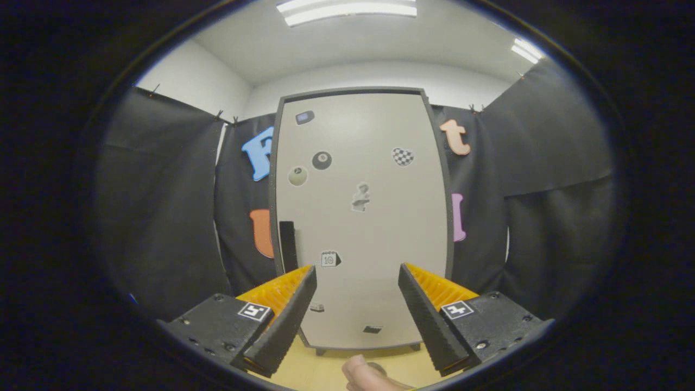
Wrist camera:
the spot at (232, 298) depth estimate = 2.5 inches
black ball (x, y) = (322, 161)
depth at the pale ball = 14.5 inches
